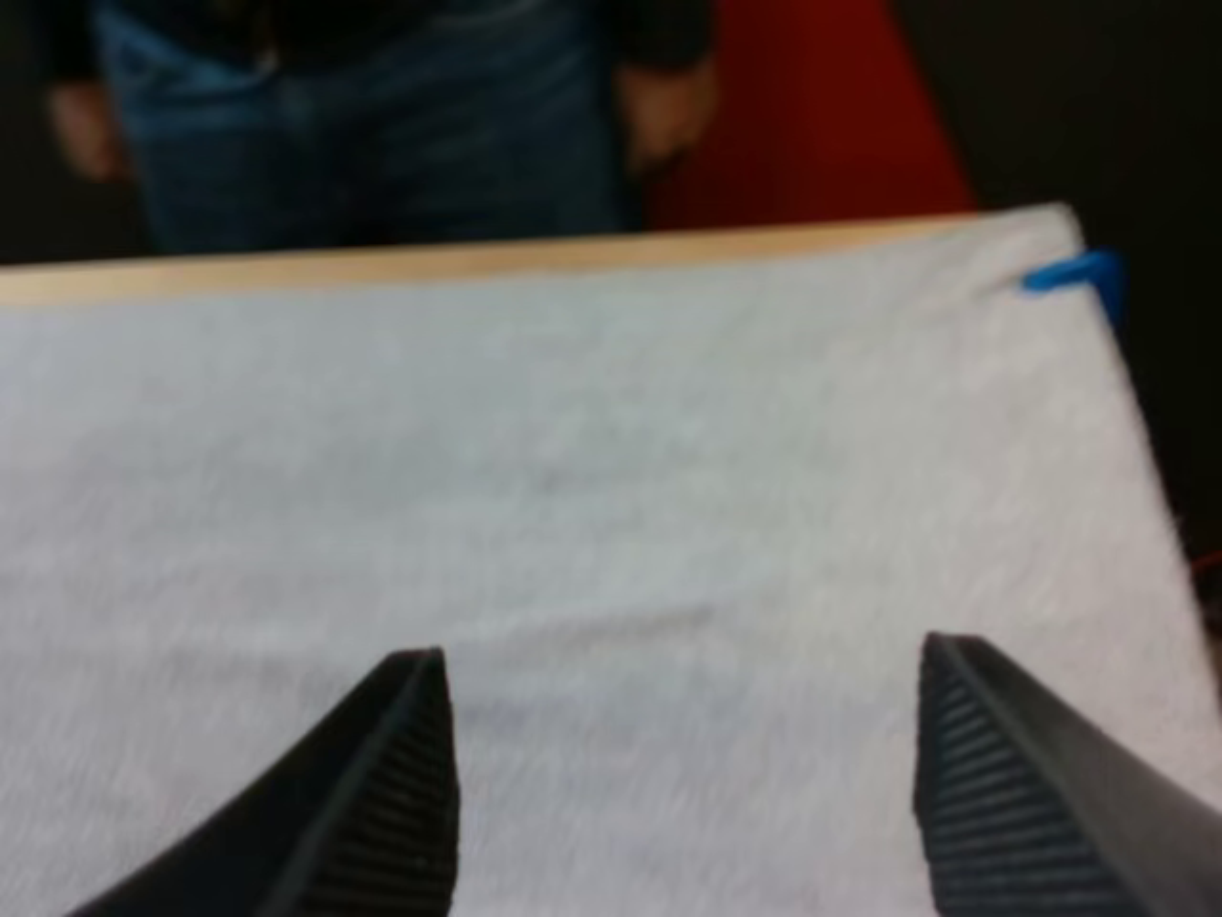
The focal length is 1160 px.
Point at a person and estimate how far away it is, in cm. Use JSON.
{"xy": [365, 113], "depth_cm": 81.1}
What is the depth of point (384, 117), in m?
0.812
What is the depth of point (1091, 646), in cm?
49.8
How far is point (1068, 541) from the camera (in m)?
0.541
